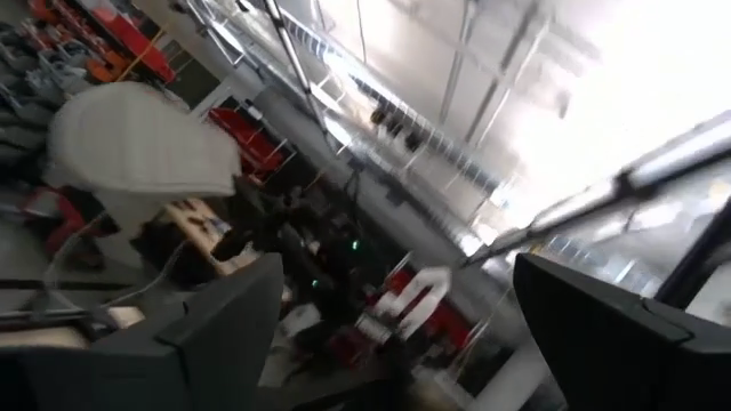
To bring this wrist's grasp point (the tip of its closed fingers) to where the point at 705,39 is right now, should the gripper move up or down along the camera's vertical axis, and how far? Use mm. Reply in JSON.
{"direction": "up", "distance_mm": 845}

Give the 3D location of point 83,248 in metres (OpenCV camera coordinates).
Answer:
(-1.935, 0.267, 2.492)

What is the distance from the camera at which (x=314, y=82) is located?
5189 mm

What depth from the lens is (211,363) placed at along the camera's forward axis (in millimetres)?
67

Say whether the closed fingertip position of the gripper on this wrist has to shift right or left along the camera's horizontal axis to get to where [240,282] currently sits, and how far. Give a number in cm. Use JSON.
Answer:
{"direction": "left", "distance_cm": 3.9}

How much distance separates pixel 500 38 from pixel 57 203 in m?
3.329

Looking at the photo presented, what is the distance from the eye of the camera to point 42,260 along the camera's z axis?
226.7 cm

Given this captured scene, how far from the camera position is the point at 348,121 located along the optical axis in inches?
205.63

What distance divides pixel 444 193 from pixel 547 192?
1.372 metres

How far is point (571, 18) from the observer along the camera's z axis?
2.222 m

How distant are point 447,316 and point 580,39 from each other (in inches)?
135.18

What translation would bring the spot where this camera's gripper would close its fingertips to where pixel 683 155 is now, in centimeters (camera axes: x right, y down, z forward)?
(117.3, -21.9, 126.2)

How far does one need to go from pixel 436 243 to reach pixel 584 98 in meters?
2.829

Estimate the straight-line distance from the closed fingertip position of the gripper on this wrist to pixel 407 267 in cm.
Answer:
491.6

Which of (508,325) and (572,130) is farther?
(508,325)

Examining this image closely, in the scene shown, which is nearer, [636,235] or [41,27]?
[41,27]

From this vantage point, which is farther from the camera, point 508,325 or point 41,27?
point 508,325

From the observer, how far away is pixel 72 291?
2.230 m

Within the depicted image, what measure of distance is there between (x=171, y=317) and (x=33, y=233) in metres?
3.184

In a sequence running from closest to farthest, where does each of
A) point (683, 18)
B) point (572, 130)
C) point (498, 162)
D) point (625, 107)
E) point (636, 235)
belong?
point (683, 18), point (625, 107), point (572, 130), point (636, 235), point (498, 162)

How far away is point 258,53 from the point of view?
5374mm

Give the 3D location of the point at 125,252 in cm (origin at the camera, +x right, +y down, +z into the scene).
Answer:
(-189.5, 34.1, 286.0)

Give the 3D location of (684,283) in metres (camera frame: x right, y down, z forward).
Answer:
(0.516, 0.122, 0.597)

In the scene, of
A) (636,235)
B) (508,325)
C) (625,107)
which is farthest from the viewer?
(508,325)

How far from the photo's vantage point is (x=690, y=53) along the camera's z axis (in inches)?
73.69

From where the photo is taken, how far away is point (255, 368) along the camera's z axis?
86 mm

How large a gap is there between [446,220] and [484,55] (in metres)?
2.476
